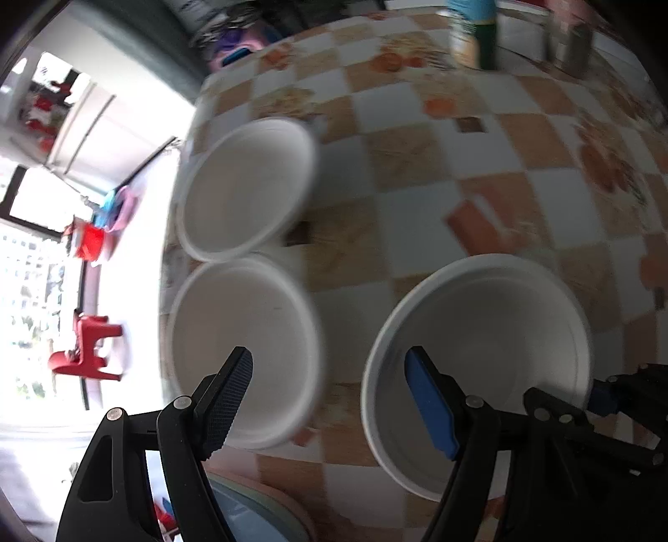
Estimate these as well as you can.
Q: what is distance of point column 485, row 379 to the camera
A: 5.5 inches.
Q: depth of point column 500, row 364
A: 5.4 inches.
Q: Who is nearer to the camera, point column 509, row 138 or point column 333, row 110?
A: Point column 509, row 138.
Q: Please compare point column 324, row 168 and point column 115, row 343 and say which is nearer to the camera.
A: Point column 324, row 168.
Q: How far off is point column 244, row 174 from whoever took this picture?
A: 8.7 inches.
